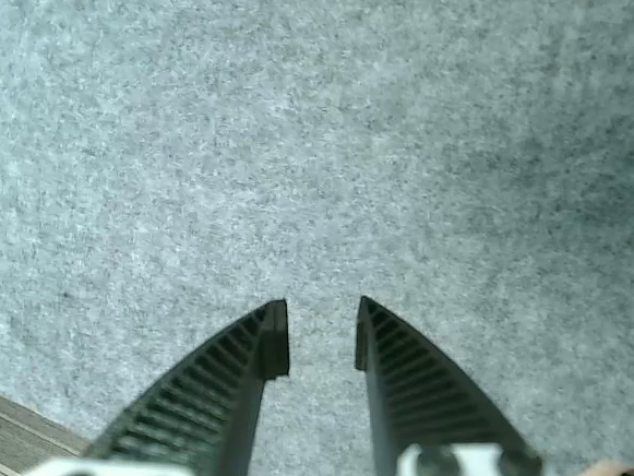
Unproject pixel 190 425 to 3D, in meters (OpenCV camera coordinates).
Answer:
(-0.022, 0.032, 0.086)

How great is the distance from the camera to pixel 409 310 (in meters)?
0.21

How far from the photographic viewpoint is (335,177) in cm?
21.9

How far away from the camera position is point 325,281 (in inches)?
8.87

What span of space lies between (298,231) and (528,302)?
0.10 m

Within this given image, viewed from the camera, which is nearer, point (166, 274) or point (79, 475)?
point (79, 475)

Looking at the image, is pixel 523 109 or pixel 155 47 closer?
pixel 523 109

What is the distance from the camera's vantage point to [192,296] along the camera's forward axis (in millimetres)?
251

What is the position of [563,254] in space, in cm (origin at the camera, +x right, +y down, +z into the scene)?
(9.5, 0.6, 19.1)

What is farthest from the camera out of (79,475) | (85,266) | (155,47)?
(85,266)

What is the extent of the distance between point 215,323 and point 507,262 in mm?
141

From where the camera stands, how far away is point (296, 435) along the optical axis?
0.24 metres

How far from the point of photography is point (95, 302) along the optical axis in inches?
10.74

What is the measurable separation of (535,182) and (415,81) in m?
0.06

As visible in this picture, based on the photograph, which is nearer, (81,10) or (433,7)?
(433,7)

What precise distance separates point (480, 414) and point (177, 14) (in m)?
0.23

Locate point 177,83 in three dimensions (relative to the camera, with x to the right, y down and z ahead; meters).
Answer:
(-0.069, -0.076, 0.242)

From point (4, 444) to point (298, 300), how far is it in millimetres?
1504

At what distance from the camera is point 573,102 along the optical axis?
0.18m

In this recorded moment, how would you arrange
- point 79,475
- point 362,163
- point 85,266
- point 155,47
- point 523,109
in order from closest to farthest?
point 79,475, point 523,109, point 362,163, point 155,47, point 85,266

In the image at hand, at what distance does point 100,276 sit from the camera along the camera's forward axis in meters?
0.27

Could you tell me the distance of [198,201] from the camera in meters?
0.24

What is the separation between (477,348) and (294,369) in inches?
3.33
